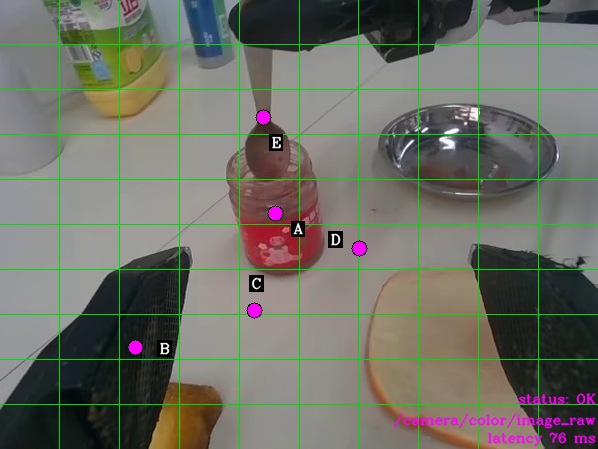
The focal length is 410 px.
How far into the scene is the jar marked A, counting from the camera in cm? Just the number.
24.5
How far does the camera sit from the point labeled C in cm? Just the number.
26.6
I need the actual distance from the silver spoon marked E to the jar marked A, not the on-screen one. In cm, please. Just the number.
5.6
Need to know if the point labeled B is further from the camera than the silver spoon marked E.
no
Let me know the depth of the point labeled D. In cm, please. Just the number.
29.5
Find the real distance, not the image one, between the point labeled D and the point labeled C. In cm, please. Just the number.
8.7
